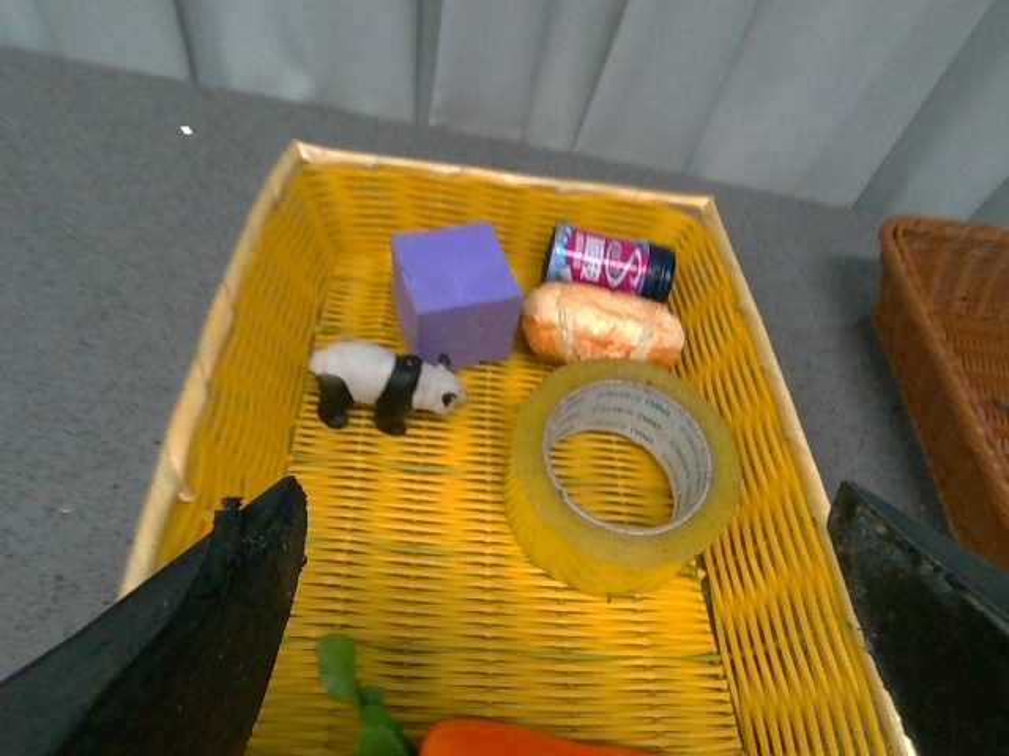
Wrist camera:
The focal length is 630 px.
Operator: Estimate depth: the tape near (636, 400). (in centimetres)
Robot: Looks like 33.2 centimetres.
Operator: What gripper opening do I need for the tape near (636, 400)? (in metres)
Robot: Approximately 0.105 metres.
